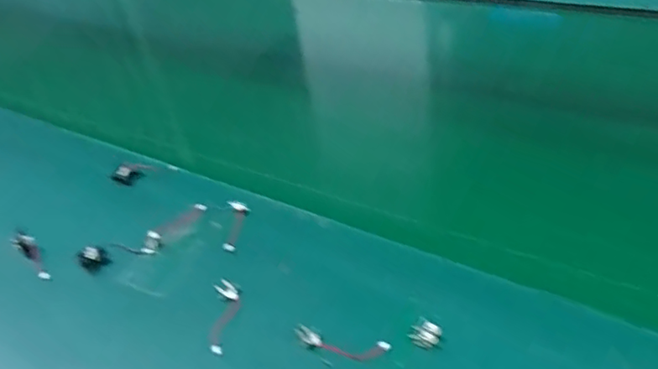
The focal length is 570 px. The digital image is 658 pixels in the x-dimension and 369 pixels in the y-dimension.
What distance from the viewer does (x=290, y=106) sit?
198.8 centimetres

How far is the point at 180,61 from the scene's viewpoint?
5.872 feet

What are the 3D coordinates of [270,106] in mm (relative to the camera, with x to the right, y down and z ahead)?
(-204, -271, 1995)

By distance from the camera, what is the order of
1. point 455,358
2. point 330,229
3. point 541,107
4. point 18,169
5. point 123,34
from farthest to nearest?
point 123,34
point 541,107
point 18,169
point 330,229
point 455,358

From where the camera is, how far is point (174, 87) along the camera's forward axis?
72.02 inches

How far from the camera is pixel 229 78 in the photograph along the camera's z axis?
6.264ft

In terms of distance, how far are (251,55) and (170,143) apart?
40.3 centimetres

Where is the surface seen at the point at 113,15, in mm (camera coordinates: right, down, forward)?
(-633, -497, 1681)

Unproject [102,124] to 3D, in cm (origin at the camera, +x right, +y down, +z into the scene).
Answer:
(-73.7, -19.6, 186.4)

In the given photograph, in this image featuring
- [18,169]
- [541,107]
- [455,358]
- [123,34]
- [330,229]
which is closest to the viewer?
[455,358]

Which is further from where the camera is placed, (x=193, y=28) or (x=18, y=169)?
(x=193, y=28)

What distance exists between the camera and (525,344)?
0.367 metres

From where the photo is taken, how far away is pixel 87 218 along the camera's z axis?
635mm

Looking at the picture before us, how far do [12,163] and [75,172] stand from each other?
63 mm

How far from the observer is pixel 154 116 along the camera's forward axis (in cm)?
188.3

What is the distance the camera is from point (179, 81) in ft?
5.983

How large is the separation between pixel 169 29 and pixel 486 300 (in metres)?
1.551

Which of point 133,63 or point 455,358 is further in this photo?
point 133,63

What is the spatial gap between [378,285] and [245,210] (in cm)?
16.4

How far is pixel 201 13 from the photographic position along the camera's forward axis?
1723mm

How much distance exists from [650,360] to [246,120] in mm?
1727

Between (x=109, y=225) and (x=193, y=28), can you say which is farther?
(x=193, y=28)

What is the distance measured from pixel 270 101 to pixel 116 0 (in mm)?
595
